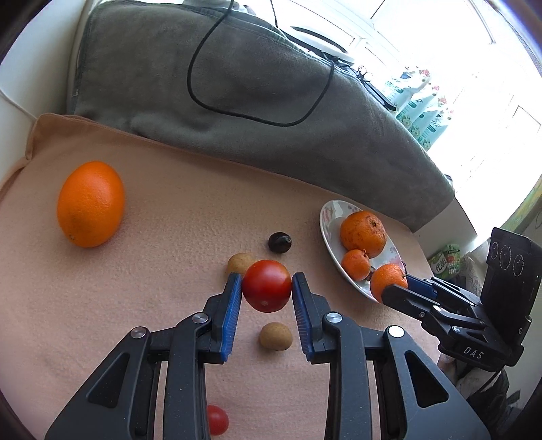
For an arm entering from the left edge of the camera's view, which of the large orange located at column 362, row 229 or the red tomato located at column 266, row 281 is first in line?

The red tomato.

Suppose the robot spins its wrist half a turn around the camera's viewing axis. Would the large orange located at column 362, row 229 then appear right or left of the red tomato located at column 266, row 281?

Left.

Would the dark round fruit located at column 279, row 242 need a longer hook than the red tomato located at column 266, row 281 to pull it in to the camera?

Yes.

